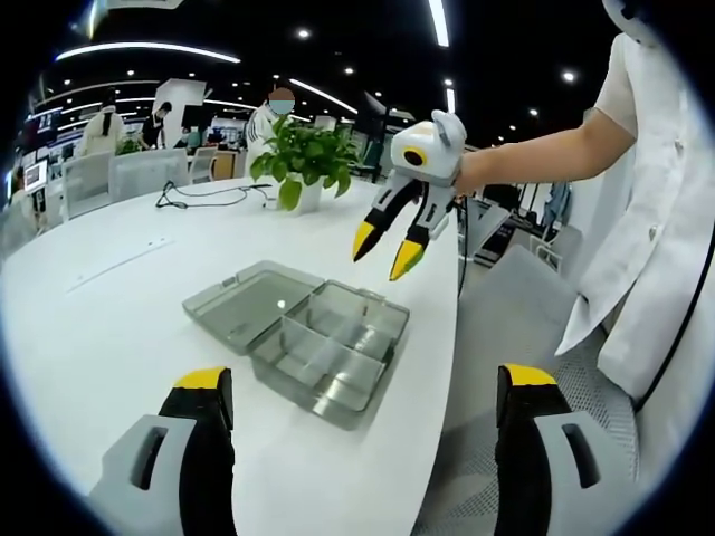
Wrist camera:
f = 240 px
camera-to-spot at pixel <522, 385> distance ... 0.070 m
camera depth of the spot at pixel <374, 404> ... 0.206 m
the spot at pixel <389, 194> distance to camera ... 0.286 m
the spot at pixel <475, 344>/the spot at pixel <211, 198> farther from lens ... the spot at pixel <211, 198>
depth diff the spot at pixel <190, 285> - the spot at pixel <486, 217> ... -1.105 m
